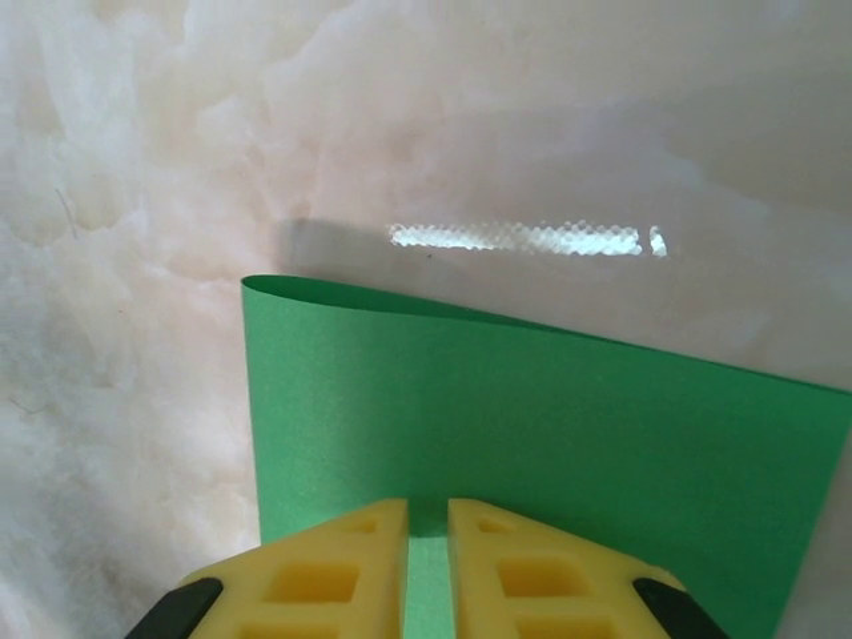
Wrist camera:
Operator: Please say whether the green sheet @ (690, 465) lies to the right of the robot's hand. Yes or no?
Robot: Yes
